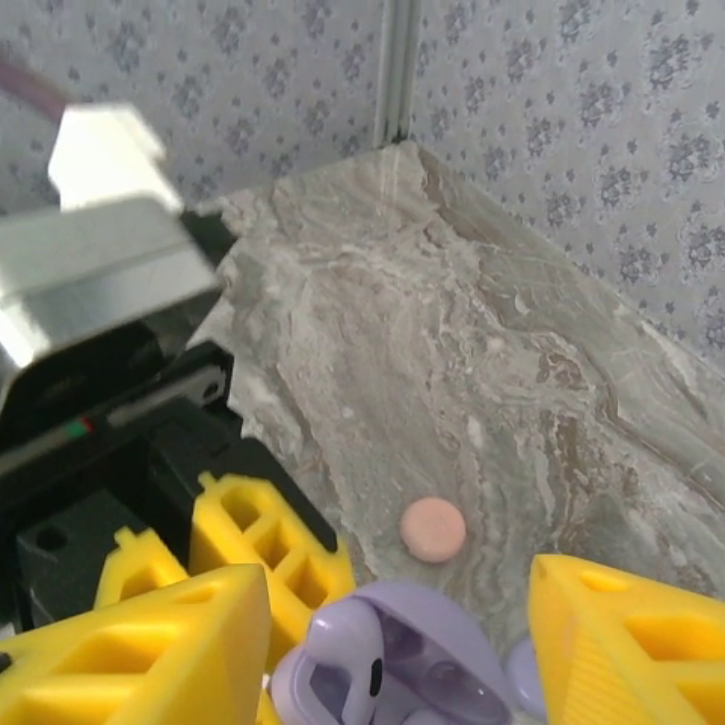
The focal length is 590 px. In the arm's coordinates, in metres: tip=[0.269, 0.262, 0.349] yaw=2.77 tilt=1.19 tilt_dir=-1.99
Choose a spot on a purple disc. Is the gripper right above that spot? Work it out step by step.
Purple disc: pixel (524, 675)
Where the gripper would land: (378, 664)
Gap right in the image ≈ 0.117 m
Gap up in the image ≈ 0.070 m
Image right, in the arm's axes = (cos(yaw), sin(yaw)) = (cos(2.77), sin(2.77)) = (-0.932, 0.363)
Image up, in the arm's axes = (-sin(yaw), cos(yaw)) = (-0.363, -0.932)
Move = gap right × image right + gap up × image up = 0.117 × (-0.932, 0.363) + 0.070 × (-0.363, -0.932) = (-0.134, -0.023) m
Target = tip + move = (0.269, 0.262) + (-0.134, -0.023) = (0.135, 0.239) m
Length of the move = √((-0.134)² + (-0.023)²) = 0.136 m
Lined up (within 0.02 m)? 0.136 ≥ 0.02, so no
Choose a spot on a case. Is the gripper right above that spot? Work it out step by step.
Case: pixel (428, 674)
Where the gripper would land: (378, 664)
Gap right in the image ≈ 0.012 m
Gap up in the image ≈ 0.000 m
Image right, in the arm's axes = (cos(yaw), sin(yaw)) = (cos(2.77), sin(2.77)) = (-0.932, 0.363)
Image up, in the arm's axes = (-sin(yaw), cos(yaw)) = (-0.363, -0.932)
Move = gap right × image right + gap up × image up = 0.012 × (-0.932, 0.363) + 0.000 × (-0.363, -0.932) = (-0.011, 0.004) m
Target = tip + move = (0.269, 0.262) + (-0.011, 0.004) = (0.258, 0.266) m
Length of the move = √((-0.011)² + 0.004²) = 0.012 m
Lined up (within 0.02 m)? 0.012 < 0.02, so yes
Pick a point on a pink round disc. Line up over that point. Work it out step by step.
Pink round disc: pixel (434, 529)
Where the gripper would land: (378, 664)
Gap right in the image ≈ 0.062 m
Gap up in the image ≈ 0.170 m
Image right, in the arm's axes = (cos(yaw), sin(yaw)) = (cos(2.77), sin(2.77)) = (-0.932, 0.363)
Image up, in the arm's axes = (-sin(yaw), cos(yaw)) = (-0.363, -0.932)
Move = gap right × image right + gap up × image up = 0.062 × (-0.932, 0.363) + 0.170 × (-0.363, -0.932) = (-0.119, -0.136) m
Target = tip + move = (0.269, 0.262) + (-0.119, -0.136) = (0.150, 0.126) m
Length of the move = √((-0.119)² + (-0.136)²) = 0.181 m
Lined up to begin with (within 0.02 m)? 0.181 ≥ 0.02, so no
